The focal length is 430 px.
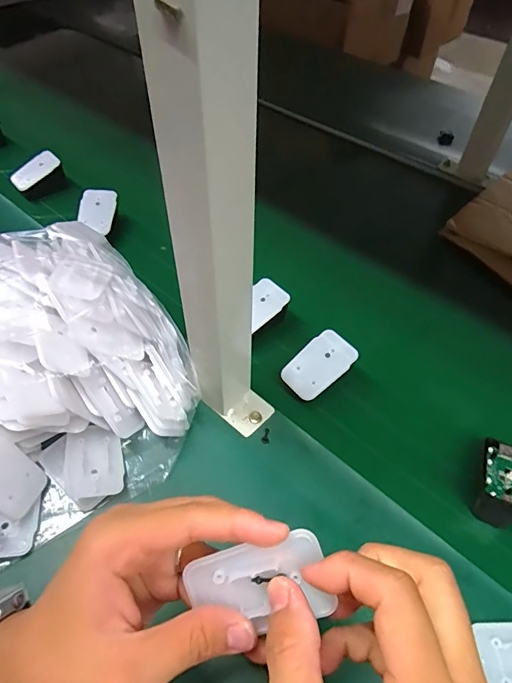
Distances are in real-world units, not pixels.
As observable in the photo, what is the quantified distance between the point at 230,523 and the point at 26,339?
22.8 centimetres

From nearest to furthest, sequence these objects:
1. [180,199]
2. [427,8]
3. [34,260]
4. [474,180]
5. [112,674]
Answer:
[112,674] → [180,199] → [34,260] → [474,180] → [427,8]

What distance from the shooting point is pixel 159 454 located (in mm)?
372

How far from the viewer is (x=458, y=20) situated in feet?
5.260

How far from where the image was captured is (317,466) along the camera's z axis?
0.368 metres

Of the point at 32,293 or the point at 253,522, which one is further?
the point at 32,293

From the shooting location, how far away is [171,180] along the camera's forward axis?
0.748 feet

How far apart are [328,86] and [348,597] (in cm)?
126.3

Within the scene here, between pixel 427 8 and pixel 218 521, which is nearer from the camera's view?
pixel 218 521

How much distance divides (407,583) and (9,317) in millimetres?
316

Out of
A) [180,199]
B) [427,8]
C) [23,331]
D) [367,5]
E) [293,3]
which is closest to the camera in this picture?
[180,199]

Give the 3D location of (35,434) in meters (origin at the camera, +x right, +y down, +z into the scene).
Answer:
(-0.183, 0.078, 0.357)

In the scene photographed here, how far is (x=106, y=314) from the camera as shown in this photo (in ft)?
1.182

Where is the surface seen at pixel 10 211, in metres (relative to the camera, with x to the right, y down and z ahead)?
(-0.341, -0.181, 0.597)

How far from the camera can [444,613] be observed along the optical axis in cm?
17.4

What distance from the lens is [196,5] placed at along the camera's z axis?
6.33 inches

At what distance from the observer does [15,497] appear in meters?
0.328

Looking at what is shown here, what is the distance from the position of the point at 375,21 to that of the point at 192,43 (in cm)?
138.0

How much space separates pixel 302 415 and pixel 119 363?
193 millimetres

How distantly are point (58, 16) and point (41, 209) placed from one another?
891mm

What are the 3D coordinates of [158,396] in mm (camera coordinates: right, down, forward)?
(-82, 47, 361)

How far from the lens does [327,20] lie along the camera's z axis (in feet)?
3.611

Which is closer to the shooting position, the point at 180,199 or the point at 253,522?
the point at 253,522
